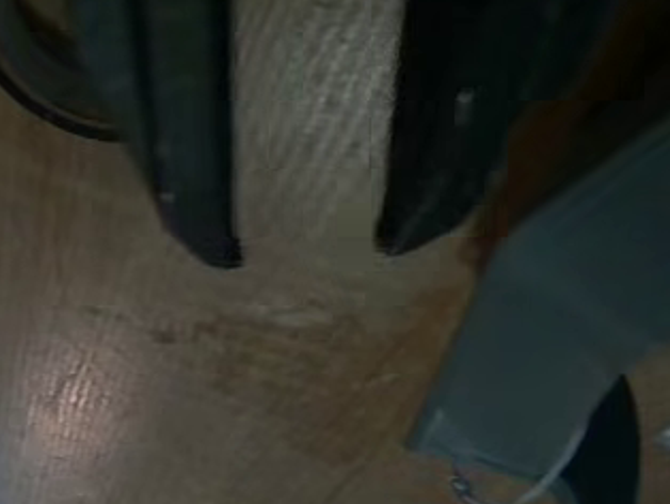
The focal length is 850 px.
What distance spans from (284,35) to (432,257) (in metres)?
0.061

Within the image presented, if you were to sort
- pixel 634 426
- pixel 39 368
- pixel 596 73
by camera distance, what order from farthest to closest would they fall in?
pixel 39 368 → pixel 634 426 → pixel 596 73

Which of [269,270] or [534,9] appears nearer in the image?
[534,9]

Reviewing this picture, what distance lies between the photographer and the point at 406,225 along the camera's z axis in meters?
0.104

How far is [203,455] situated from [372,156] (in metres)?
0.134

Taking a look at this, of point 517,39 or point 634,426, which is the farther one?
point 634,426

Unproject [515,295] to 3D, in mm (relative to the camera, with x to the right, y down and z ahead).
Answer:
(32, 8, 158)

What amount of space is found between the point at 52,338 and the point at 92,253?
4.1cm

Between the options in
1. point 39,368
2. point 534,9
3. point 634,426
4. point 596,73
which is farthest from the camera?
point 39,368

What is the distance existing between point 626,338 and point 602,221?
2.7 centimetres

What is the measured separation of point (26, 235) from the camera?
0.205m

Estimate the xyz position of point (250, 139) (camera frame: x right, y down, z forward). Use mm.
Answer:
(-18, -23, 176)

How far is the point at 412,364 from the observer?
0.725ft

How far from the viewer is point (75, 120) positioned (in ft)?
0.540

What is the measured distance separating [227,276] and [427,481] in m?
0.101

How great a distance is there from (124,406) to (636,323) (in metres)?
0.156

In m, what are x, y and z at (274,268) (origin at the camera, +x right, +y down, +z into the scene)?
(-0.015, 0.004, 0.202)

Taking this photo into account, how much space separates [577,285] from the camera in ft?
0.504

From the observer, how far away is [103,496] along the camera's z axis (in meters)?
0.299

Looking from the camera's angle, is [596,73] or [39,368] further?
[39,368]

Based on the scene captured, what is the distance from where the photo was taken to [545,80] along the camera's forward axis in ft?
0.261

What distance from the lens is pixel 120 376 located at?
9.53 inches

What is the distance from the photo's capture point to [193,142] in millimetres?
80
